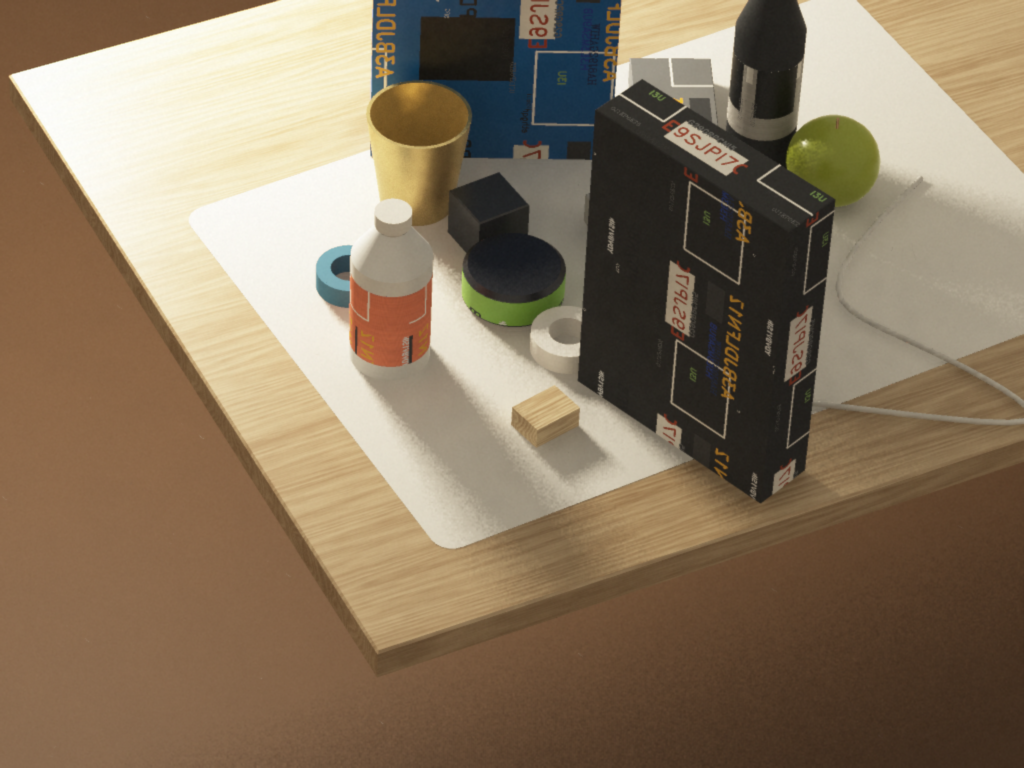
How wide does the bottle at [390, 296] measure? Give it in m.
0.06 meters.
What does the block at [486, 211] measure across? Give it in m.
0.07 meters.
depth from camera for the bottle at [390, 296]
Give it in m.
3.72 meters.
